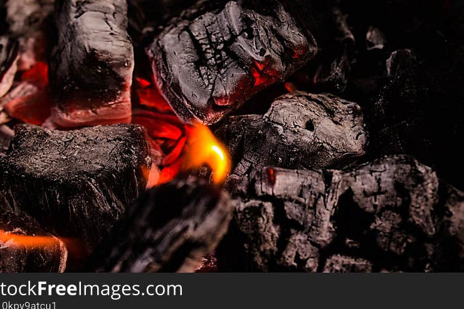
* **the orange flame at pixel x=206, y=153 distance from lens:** 0.202m.
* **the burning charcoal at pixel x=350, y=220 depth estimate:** 0.164m.
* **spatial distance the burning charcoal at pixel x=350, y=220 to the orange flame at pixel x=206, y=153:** 0.062m.
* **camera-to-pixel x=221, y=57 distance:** 0.192m.
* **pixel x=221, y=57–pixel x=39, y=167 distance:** 0.071m.
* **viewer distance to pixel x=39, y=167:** 0.184m.
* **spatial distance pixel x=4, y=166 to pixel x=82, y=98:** 0.037m.
